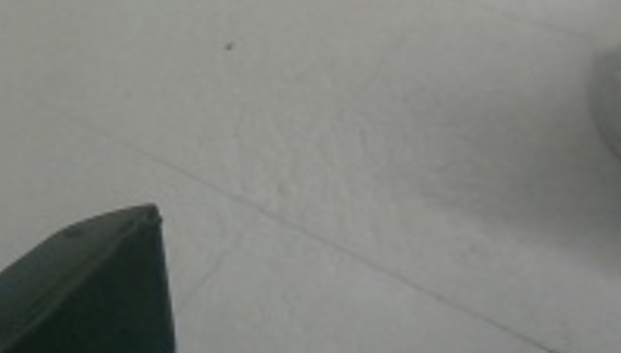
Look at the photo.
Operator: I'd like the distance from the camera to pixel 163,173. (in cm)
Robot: approximately 20.3 cm
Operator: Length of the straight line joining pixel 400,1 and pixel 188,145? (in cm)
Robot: approximately 8.2 cm
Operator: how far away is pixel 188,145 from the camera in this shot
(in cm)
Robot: approximately 20.7 cm
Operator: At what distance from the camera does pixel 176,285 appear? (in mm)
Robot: approximately 179 mm
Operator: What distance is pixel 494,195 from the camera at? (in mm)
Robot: approximately 170 mm
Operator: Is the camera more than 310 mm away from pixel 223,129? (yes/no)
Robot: no
